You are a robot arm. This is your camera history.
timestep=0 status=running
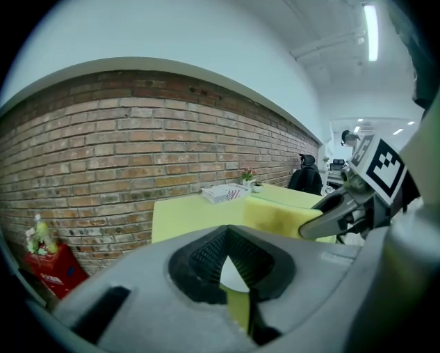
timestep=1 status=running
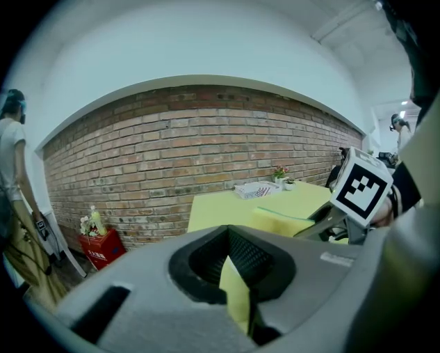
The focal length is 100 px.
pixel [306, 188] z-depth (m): 0.541
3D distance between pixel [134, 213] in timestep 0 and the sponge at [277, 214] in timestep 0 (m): 0.620
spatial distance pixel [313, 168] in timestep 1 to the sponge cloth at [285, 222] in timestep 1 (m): 0.985
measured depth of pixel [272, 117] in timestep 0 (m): 0.899
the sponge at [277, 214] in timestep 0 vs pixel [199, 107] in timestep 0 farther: pixel [199, 107] in timestep 0
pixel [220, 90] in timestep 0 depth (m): 0.585
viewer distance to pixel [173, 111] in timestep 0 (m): 0.480
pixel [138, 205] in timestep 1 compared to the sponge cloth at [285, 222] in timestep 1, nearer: sponge cloth at [285, 222] in timestep 1
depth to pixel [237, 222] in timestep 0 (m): 0.335
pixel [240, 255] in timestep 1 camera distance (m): 0.060
